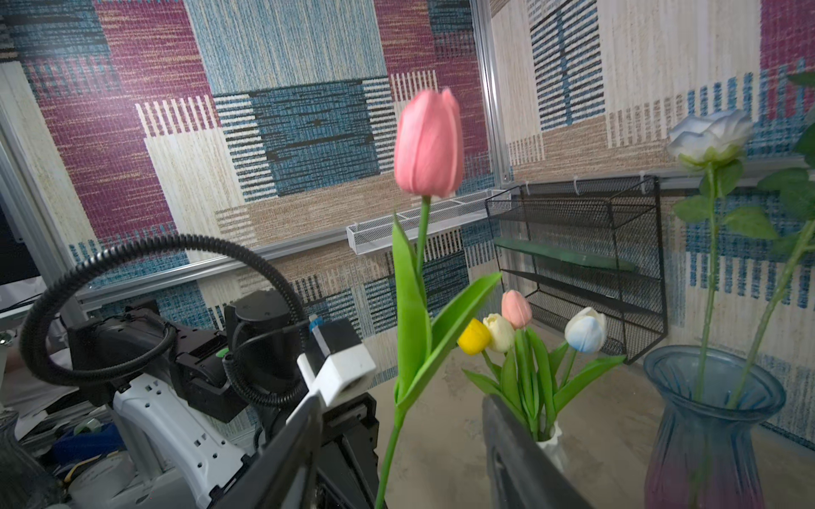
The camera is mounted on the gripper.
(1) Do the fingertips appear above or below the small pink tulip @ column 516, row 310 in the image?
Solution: Below
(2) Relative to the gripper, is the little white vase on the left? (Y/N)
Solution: N
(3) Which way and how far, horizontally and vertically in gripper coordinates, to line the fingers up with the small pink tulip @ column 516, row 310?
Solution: 12.6 centimetres right, 11.1 centimetres down
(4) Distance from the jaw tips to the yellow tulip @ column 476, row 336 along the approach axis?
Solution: 17.8 centimetres
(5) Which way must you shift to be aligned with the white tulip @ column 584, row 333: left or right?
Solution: Right
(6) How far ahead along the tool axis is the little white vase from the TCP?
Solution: 13.1 centimetres
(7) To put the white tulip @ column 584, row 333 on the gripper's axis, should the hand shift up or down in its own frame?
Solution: Down
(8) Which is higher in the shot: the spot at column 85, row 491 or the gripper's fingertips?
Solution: The gripper's fingertips
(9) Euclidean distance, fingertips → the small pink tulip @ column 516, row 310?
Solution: 26.1 centimetres
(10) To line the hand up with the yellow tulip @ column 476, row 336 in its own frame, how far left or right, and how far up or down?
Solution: 7.9 centimetres right, 12.8 centimetres down
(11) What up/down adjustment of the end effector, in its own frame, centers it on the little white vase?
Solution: 23.4 centimetres down
